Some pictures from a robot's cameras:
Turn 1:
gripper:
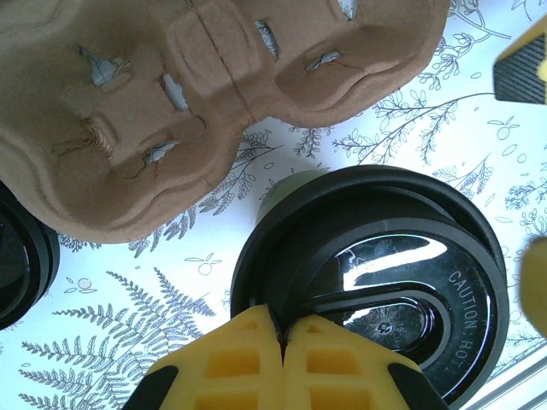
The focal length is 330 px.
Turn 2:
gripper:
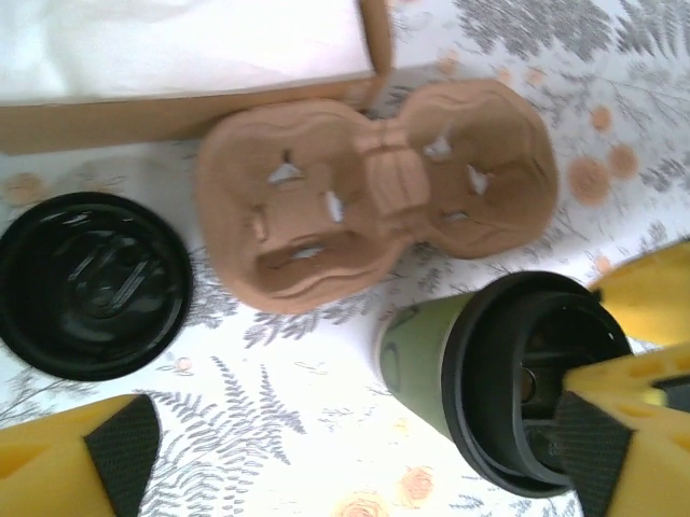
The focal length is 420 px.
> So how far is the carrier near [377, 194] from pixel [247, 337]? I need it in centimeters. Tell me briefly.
The distance is about 11.2 cm.
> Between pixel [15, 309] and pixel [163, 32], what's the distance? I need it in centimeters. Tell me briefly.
About 15.0 cm.
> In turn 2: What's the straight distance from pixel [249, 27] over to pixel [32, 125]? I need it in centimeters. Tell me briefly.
It's about 11.6 cm.
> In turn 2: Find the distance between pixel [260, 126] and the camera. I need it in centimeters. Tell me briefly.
Around 21.7 cm.
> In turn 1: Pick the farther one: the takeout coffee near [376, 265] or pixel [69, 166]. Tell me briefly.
Pixel [69, 166] lies farther out.
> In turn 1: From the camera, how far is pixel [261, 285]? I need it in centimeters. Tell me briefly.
9.5 cm or so.
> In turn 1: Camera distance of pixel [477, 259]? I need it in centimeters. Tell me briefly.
Around 8.8 cm.
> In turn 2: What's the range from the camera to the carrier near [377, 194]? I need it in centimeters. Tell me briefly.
About 23.1 cm.
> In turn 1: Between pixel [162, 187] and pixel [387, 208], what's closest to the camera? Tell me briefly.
Looks like pixel [387, 208].
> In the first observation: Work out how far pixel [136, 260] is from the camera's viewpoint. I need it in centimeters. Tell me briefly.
Close to 20.3 cm.
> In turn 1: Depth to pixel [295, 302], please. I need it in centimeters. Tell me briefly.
I'd estimate 8.2 cm.
